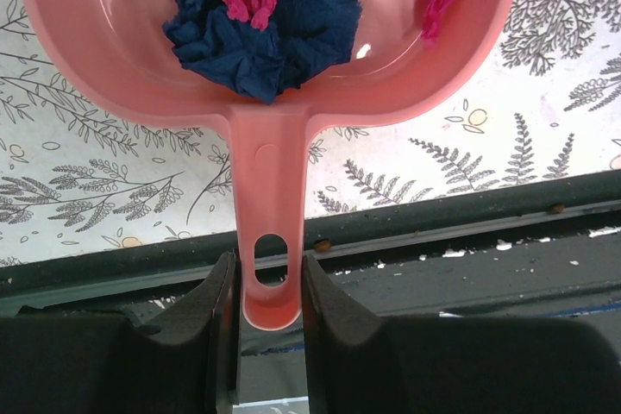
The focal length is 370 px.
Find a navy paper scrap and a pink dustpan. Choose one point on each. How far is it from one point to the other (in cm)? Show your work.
Navy paper scrap: pixel (263, 52), depth ≈ 11.2 cm
Pink dustpan: pixel (169, 78), depth ≈ 12.8 cm
Difference across the image ≈ 3.3 cm
Depth difference = 12.8 − 11.2 = 1.6 cm
Straight-line distance = √(difference across the image² + depth difference²) = √(3.3² + 1.6²) = 3.7 cm
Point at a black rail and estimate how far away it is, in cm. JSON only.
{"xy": [471, 250], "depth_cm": 19.5}
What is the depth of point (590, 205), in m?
0.183
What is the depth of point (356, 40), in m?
0.129
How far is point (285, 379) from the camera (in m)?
0.261
